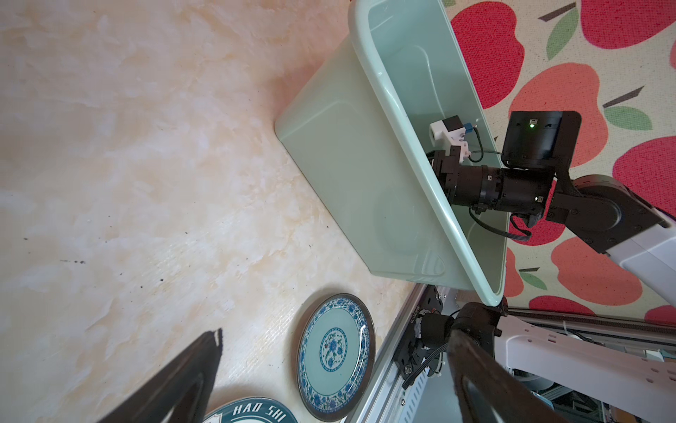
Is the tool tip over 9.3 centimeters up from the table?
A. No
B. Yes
B
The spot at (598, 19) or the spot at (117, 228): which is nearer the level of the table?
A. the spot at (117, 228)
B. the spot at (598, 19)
A
